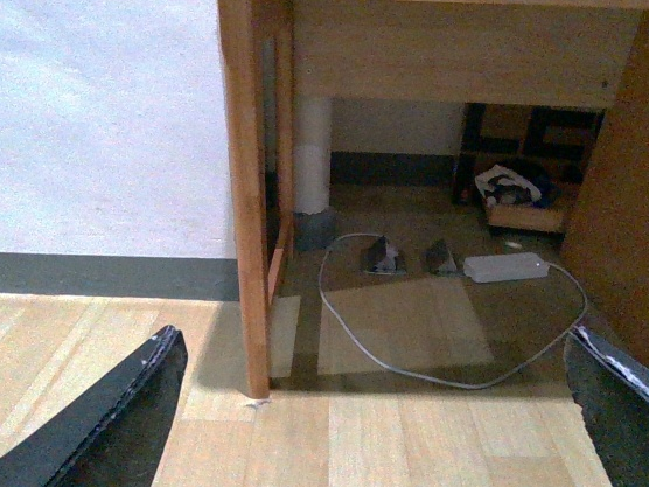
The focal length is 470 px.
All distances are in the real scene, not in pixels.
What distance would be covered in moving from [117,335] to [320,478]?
521mm

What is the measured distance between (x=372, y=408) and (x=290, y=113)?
2.058 ft

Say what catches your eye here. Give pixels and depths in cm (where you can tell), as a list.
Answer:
- desk leg [248,196]: 60.7 cm
- white power adapter [506,268]
- wooden floor [407,463]: 68.4 cm

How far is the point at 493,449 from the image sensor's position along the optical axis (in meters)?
0.702

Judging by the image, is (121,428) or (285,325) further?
(285,325)

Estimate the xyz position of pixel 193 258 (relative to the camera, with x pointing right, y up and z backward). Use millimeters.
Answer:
(-294, -34, -1049)

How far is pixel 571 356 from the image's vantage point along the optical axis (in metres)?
0.097

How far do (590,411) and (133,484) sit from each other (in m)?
0.087

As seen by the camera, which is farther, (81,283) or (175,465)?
(81,283)

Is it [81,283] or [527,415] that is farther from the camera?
[81,283]

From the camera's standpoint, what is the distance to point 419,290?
3.377 feet

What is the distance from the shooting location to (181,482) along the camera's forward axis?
2.154 ft

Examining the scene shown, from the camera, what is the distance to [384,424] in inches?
29.29

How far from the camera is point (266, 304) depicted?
70.6 cm

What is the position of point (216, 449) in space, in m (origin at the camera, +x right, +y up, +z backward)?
(-0.164, -0.313, -0.706)

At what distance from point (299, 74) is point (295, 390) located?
695 millimetres

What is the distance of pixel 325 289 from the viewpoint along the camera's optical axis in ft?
3.385

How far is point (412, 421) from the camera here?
74.8 cm
